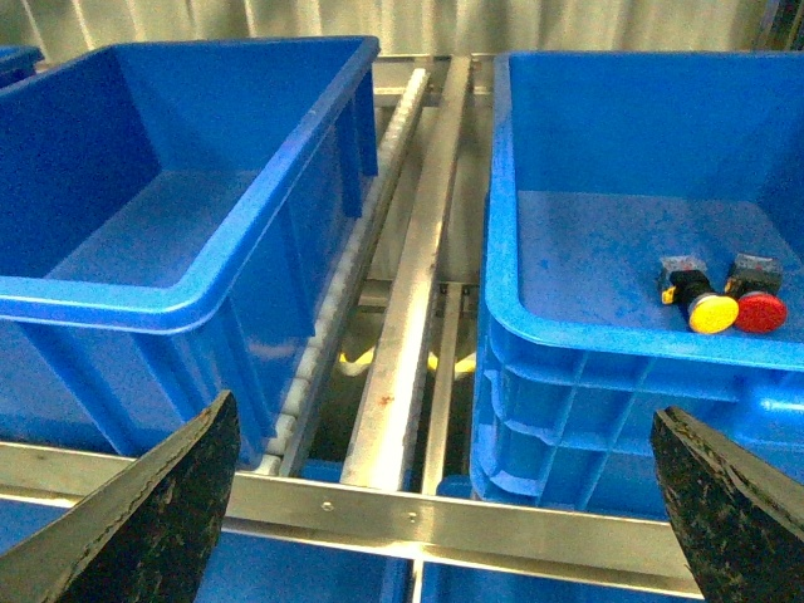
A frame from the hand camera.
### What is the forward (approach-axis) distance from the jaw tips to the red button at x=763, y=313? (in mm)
Around 285 mm

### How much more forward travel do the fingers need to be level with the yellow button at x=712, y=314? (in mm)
Around 289 mm

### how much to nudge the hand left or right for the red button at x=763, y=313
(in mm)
295 mm right

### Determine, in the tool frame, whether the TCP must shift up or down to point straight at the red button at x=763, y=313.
Down

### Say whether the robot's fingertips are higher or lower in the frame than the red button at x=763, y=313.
Lower

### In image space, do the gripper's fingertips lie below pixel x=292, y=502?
No

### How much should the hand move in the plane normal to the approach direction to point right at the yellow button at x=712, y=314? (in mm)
256 mm right / 147 mm down

